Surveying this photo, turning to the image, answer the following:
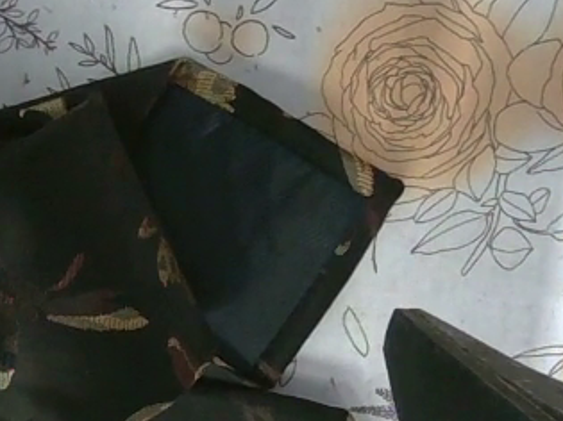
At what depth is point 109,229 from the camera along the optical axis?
147mm

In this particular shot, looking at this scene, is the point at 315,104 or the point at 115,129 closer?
the point at 115,129

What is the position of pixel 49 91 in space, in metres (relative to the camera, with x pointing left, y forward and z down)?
(0.055, 0.176, -0.028)

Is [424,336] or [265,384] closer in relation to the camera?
[424,336]

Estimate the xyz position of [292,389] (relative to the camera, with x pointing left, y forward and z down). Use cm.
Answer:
(-0.2, 19.2, 4.4)

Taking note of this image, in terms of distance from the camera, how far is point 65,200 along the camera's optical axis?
5.48 inches

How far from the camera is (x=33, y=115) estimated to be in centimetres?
17.0

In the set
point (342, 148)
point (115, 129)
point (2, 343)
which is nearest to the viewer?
point (2, 343)

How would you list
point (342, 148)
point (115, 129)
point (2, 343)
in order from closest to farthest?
point (2, 343) → point (115, 129) → point (342, 148)

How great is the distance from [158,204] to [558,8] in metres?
0.095

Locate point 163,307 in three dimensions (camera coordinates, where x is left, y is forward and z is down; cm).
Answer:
(2.4, 15.3, 2.0)

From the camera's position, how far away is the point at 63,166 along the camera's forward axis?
0.140 m

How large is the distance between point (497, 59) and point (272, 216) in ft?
0.193

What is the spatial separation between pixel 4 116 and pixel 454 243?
10.7cm

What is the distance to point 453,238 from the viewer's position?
182mm

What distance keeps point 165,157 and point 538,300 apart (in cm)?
9.2

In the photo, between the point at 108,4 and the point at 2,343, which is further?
the point at 108,4

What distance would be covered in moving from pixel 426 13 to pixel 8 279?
4.08 inches

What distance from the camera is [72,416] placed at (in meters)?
0.137

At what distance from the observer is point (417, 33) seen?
173 millimetres

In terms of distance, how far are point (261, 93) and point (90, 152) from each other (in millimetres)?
47

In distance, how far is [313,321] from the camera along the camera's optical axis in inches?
7.24

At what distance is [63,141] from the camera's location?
142mm
